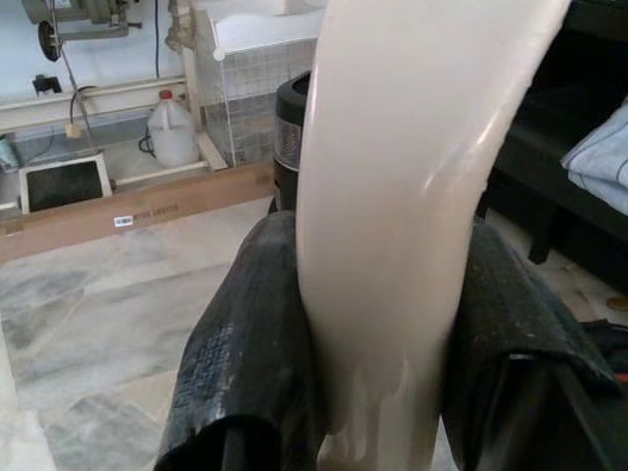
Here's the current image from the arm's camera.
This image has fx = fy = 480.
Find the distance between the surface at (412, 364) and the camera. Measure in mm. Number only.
63
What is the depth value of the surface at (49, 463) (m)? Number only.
0.84
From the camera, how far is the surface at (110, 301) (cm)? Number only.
115
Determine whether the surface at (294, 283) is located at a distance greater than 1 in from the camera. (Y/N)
Y
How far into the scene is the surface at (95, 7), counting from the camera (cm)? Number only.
138
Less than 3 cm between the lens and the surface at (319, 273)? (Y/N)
N
